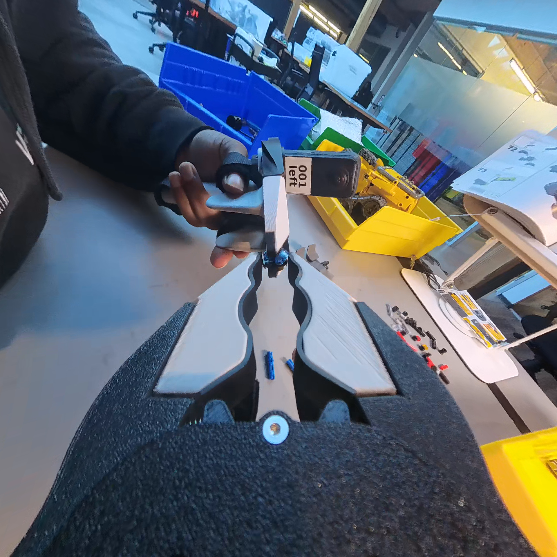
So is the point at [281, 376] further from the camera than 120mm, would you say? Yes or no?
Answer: yes
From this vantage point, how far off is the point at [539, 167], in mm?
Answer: 337mm
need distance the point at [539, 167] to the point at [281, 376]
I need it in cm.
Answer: 46.6cm
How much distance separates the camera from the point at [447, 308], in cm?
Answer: 43.4cm
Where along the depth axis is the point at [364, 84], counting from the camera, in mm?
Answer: 4977mm
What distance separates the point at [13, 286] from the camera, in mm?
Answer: 161mm
